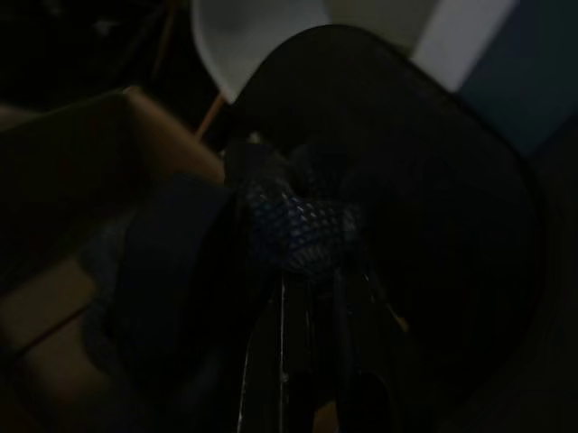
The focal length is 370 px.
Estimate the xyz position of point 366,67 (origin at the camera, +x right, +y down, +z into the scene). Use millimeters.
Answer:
(82, -155, 397)

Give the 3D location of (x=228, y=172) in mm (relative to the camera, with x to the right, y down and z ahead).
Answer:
(-21, -12, 121)

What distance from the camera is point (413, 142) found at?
1.162ft

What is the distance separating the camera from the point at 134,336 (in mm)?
85

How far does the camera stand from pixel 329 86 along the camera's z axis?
419mm

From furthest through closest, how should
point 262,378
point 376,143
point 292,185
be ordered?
point 376,143 → point 292,185 → point 262,378

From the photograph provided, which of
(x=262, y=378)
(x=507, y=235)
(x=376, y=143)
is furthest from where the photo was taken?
(x=376, y=143)

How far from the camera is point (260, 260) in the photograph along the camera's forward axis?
3.83 inches

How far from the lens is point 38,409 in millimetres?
365

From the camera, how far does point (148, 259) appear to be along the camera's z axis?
8.3 cm

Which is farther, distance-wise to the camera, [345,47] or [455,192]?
[345,47]

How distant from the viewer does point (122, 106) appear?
1.492 feet

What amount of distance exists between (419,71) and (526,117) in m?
0.106

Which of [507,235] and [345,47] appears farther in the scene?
[345,47]

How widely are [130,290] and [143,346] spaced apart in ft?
0.045

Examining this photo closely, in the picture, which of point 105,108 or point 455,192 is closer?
point 455,192

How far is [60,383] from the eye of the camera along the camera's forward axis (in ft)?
1.264

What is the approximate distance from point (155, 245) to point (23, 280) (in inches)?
18.77

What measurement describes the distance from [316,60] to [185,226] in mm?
391

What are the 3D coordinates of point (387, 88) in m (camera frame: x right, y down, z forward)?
(0.101, -0.126, 0.381)

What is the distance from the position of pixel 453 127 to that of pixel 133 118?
38.0 cm

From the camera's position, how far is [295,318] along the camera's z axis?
3.13 inches
